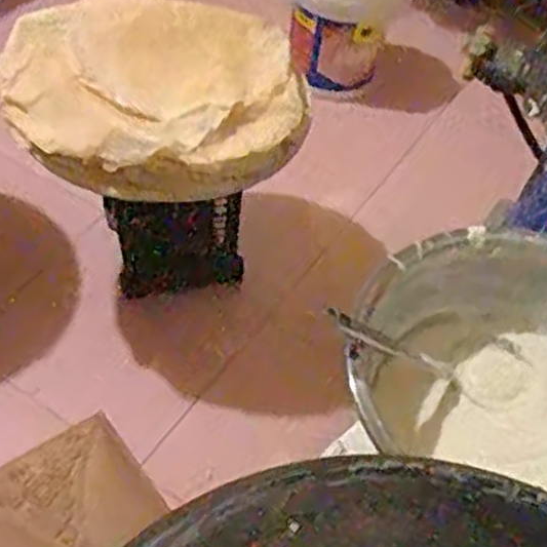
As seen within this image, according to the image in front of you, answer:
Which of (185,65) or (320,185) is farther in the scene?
(320,185)

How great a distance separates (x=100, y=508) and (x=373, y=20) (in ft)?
4.761

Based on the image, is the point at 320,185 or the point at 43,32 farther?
the point at 320,185

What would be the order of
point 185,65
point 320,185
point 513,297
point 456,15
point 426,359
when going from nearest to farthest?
point 426,359
point 513,297
point 185,65
point 456,15
point 320,185

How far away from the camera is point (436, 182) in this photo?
223.5 cm

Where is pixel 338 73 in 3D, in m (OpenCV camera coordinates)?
(0.187, -0.580, 2.229)

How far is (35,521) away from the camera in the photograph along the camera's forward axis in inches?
54.28

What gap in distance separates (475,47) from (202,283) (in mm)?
840

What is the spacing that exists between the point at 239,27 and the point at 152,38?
163mm

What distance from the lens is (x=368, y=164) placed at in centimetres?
231.9

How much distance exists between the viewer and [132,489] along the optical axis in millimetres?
1438

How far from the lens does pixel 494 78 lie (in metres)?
1.188

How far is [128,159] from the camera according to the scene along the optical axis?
1221 millimetres

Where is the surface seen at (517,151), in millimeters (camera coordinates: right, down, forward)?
(672, -336, 2126)

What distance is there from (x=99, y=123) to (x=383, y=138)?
1222mm

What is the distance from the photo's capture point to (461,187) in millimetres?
2202

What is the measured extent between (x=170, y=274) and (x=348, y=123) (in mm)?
842

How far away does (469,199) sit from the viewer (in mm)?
2197

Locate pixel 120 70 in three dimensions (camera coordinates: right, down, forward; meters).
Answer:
(-0.275, -0.365, 1.366)

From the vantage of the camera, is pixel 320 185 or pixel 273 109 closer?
pixel 273 109

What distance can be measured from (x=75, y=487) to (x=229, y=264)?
2.018 ft

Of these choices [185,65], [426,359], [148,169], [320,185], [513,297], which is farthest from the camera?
[320,185]

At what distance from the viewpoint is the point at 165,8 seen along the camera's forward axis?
1438mm
